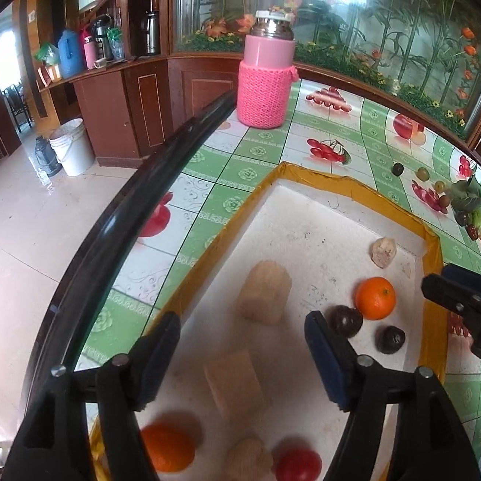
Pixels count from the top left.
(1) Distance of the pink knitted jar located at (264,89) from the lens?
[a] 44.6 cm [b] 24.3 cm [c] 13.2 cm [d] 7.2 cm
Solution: b
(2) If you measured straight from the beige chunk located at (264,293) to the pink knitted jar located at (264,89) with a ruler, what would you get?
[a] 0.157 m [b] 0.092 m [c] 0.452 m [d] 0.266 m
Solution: d
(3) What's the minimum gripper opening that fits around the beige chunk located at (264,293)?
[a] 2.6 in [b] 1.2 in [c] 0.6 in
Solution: b
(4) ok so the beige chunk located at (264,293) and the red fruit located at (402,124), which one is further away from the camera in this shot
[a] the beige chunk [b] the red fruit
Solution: b
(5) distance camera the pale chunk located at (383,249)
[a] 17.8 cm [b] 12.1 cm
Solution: a
